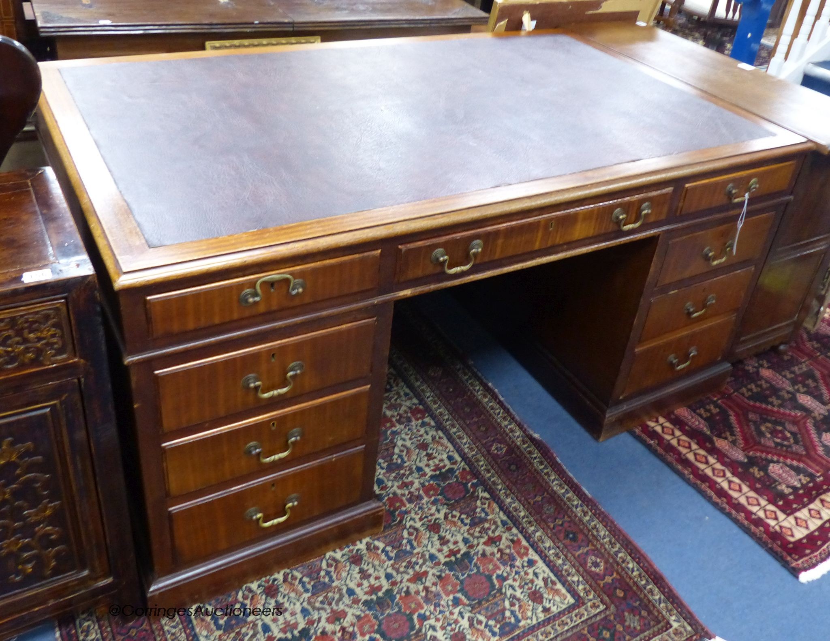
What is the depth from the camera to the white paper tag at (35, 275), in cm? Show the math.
Opposite edges: (21, 278), (52, 273)
Physical size across the line of sight ≈ 4.5 cm
Size in the image = √((52 - 21)² + (278 - 273)²) = 31 px
Focal length ≈ 760 px
Distance from the camera = focal length × physical size / size in the image = 760 × 4.5 / 31 = 110.3 cm
